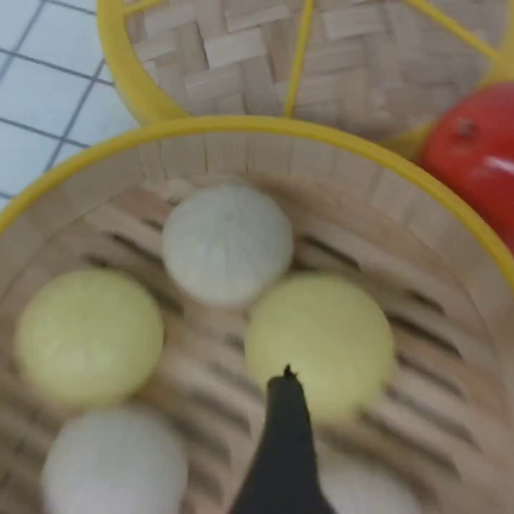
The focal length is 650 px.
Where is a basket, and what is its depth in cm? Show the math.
Location: (366, 73)
Endpoints: (113, 78), (510, 78)
Span in the image = 510 - 113 = 397 px
Actual span: about 19.2 cm
Depth = focal length * actual span / span in the image = 650 * 19.2 / 397 = 31.4 cm
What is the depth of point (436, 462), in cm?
24.3
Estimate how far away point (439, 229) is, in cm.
25.8
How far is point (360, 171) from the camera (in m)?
0.268
